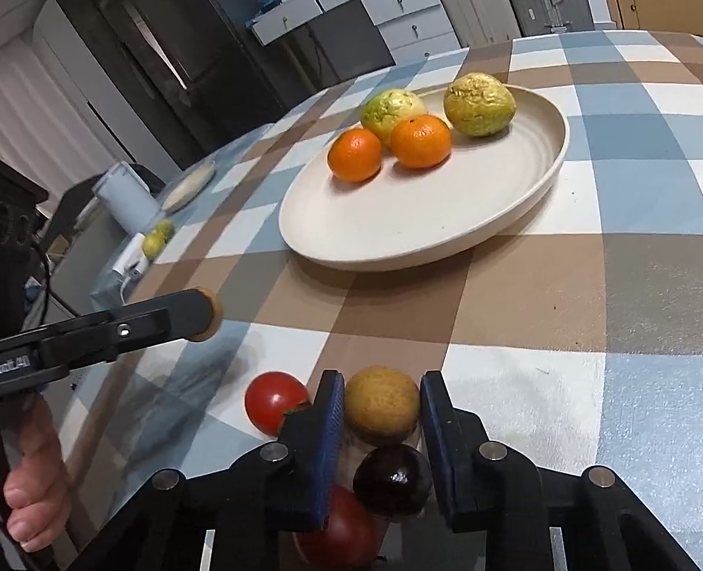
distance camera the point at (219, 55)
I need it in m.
approximately 1.74 meters
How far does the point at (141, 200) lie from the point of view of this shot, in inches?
approximately 39 inches
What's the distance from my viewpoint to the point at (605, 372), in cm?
approximately 11 centimeters
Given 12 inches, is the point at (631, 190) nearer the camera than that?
yes
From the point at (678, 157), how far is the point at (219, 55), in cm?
approximately 228 centimeters
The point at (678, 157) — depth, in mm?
approximately 139 millimeters
